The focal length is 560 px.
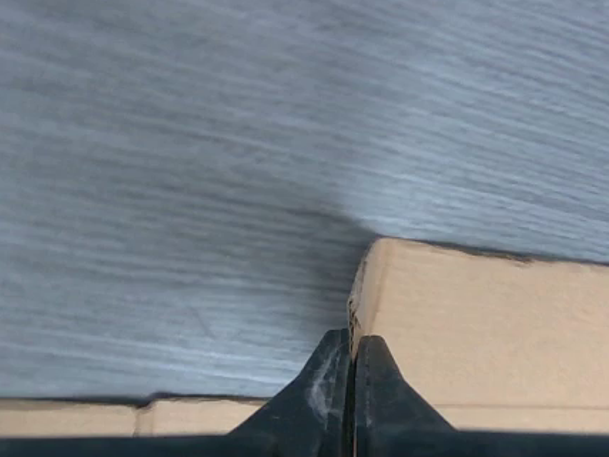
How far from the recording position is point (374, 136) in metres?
0.161

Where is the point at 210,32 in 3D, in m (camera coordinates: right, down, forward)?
(-0.023, -0.049, 0.146)

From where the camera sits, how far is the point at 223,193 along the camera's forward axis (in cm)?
15.8

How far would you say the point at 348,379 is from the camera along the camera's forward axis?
0.108 metres

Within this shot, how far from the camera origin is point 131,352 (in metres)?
0.168

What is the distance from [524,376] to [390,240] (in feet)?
0.269

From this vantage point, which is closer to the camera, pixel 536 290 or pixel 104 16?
pixel 104 16

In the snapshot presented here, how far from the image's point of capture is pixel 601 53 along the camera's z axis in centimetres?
16.6

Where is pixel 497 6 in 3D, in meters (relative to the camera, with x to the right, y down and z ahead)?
(0.054, -0.062, 0.156)

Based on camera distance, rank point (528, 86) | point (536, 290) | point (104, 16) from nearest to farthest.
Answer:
point (104, 16)
point (528, 86)
point (536, 290)

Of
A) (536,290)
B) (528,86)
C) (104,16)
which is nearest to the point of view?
(104,16)

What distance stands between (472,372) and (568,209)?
0.218 feet

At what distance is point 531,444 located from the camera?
1.28 inches

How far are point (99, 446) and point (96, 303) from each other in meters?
0.135

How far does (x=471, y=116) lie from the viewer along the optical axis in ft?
0.539

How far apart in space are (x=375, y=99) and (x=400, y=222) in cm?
3.7

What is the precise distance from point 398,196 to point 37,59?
0.100 meters

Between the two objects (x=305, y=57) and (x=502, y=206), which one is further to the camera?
(x=502, y=206)

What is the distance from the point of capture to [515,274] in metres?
0.185

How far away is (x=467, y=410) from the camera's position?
20.2 cm

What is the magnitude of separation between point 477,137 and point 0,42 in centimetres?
12.6

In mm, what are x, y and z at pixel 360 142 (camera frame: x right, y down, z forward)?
(16, -24, 161)
